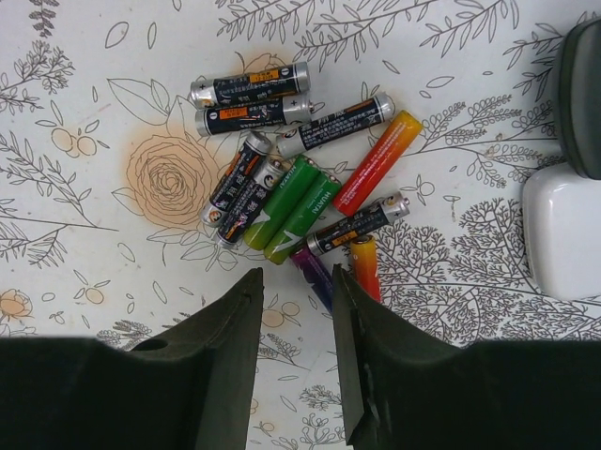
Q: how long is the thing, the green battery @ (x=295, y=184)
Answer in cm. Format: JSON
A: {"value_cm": 4.4}
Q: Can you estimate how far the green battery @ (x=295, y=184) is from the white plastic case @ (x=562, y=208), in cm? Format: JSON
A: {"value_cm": 9.5}
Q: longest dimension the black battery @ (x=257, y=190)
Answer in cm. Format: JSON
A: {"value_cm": 4.3}
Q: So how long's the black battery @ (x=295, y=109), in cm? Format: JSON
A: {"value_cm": 4.2}
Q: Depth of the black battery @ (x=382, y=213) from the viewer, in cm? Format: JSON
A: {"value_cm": 14.1}
